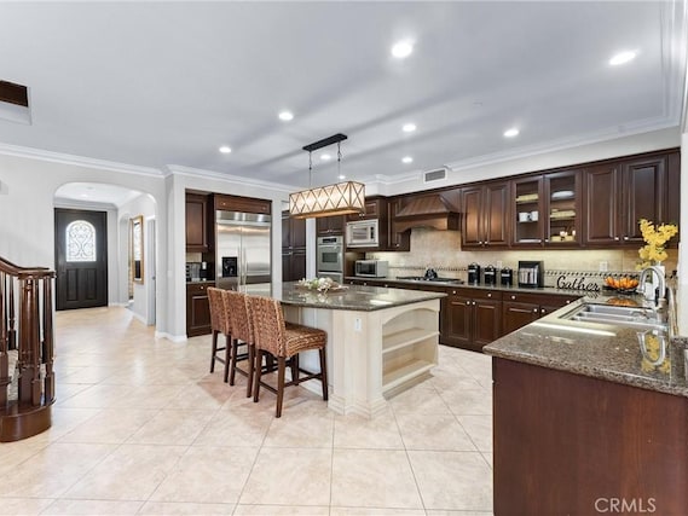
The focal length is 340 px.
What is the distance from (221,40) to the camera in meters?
2.11

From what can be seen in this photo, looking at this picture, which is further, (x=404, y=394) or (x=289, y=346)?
(x=404, y=394)

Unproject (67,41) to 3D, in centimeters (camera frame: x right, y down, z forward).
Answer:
(-177, -138, 207)

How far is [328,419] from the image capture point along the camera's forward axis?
2723 mm

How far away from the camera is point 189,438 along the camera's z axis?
94.3 inches

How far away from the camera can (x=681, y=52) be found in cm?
226

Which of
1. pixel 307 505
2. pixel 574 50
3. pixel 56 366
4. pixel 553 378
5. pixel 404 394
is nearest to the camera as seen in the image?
pixel 553 378

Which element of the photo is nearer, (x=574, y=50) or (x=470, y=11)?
(x=470, y=11)

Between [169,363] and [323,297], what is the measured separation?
2269 millimetres

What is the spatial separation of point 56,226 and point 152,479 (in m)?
8.07

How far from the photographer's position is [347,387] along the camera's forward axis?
289 cm

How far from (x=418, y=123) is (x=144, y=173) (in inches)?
164

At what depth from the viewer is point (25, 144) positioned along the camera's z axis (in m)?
3.90

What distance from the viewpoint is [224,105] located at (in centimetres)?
302

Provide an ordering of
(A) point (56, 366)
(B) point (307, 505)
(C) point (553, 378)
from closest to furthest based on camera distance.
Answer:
(C) point (553, 378) → (B) point (307, 505) → (A) point (56, 366)

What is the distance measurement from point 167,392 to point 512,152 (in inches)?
194

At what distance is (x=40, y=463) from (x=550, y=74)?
4.40m

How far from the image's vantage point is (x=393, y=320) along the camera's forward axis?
353 centimetres

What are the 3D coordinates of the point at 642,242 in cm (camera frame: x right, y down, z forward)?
(315, -17, 375)

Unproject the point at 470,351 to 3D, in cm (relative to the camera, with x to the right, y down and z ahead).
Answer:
(169, 125, 465)

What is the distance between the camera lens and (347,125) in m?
3.49

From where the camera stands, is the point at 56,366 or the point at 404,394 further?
the point at 56,366

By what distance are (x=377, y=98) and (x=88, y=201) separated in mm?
7952
